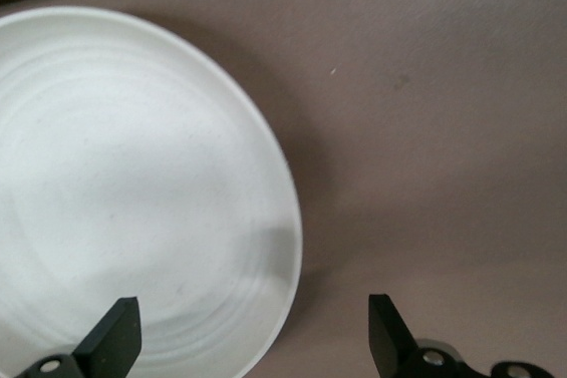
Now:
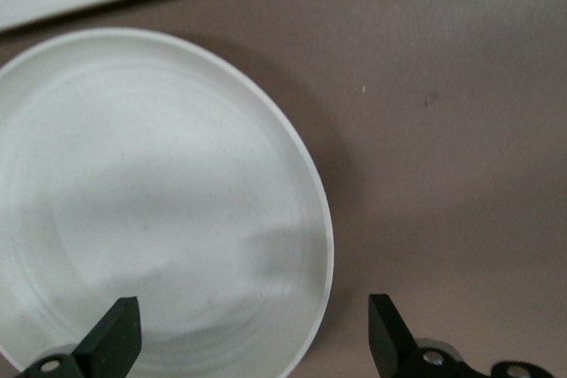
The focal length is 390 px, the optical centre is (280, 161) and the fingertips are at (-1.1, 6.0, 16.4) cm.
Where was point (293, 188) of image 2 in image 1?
[261, 174]
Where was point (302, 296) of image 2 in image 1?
[272, 284]
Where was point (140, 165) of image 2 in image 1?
[105, 152]
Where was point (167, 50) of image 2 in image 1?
[126, 31]
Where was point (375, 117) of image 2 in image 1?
[346, 101]
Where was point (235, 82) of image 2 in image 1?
[198, 65]
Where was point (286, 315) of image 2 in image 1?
[256, 302]
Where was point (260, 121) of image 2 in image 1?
[226, 106]
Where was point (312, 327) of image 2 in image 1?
[281, 314]
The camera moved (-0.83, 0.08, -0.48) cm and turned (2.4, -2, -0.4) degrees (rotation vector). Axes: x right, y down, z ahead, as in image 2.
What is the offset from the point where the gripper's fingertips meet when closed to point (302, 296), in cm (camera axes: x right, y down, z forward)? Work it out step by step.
Match in image 1: (272, 284)
Lens distortion: small
With the camera's turn undone = (272, 284) rotated by (-2.4, 2, 0.4) degrees = (285, 302)
Disparity in x = 285 - 302 = -17 px
Pixels from centre = 285 - 280 = 5 px
Depth = (focal length * move right - pixels from centre * move ahead) / disparity = (390 * (-0.83) - 5 * (-0.48)) / (-17) = (-323.7 - (-2.4)) / (-17) = -321.3 / (-17) = 18.9 cm
Right of the camera = (x - centre x) * depth / focal length = (302 - 280) * 18.9 / 390 = 1.1 cm
Down from the camera = (y - centre y) * depth / focal length = (296 - 161) * 18.9 / 390 = 6.5 cm
From the fingertips = (right, down, depth) - fingertips = (1.1, 6.5, 18.9) - (-1.1, 6.0, 16.4) = (2.2, 0.5, 2.5) cm
Between the fingers? no
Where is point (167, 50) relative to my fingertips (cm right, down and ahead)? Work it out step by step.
Match in image 1: (126, 31)
Lens distortion: small
With the camera's turn undone = (126, 31) rotated by (-2.4, 2, 0.4) degrees = (144, 49)
Disparity in x = 144 - 167 = -23 px
Pixels from centre = 144 - 280 = -136 px
Depth = (focal length * move right - pixels from centre * move ahead) / disparity = (390 * (-0.83) - (-136) * (-0.48)) / (-23) = (-323.7 - 65.28) / (-23) = -388.98 / (-23) = 16.9 cm
Right of the camera = (x - centre x) * depth / focal length = (167 - 280) * 16.9 / 390 = -4.9 cm
Down from the camera = (y - centre y) * depth / focal length = (50 - 161) * 16.9 / 390 = -4.8 cm
From the fingertips = (right, down, depth) - fingertips = (-4.9, -4.8, 16.9) - (-1.1, 6.0, 16.4) = (-3.8, -10.8, 0.5) cm
Between the fingers? no
